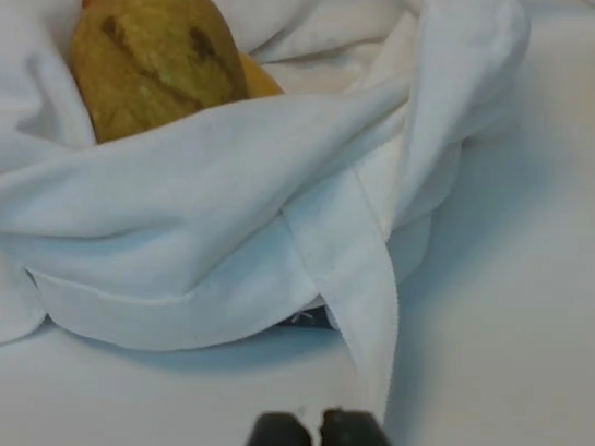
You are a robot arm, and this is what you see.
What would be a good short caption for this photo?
Mottled fruit nestled in white cloth
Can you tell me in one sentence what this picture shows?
A white cloth item, possibly a bag, lies on a pale surface with a mottled olive-brown, fruit-like object nestled in it, and dark gripper tips show at the bottom edge.
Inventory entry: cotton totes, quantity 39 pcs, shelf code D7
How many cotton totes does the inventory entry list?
39 pcs
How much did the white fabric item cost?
Can't tell from the photo.
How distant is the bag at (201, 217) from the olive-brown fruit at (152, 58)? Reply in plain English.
Somewhere around 4.4 cm.
